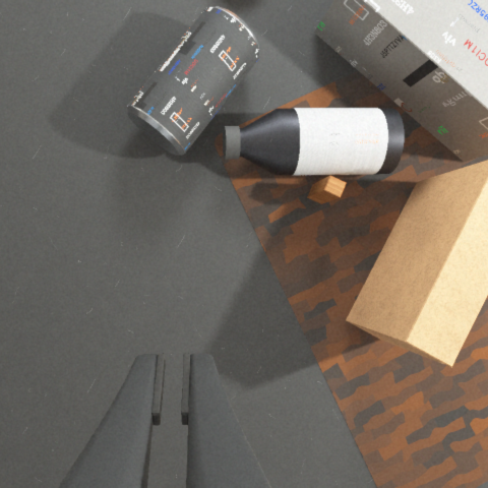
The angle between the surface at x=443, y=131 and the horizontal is 90 degrees.
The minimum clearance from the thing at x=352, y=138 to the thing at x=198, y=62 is 0.5 inches.
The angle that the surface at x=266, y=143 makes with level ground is 33 degrees.
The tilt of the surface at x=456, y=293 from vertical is 90 degrees.
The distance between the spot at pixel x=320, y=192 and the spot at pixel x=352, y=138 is 2.1 inches.
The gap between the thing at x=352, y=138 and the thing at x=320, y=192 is 0.2 inches.
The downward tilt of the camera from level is 81 degrees.
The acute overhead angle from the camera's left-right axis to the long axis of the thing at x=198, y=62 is 53 degrees.
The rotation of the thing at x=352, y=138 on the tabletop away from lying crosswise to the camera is 2 degrees.
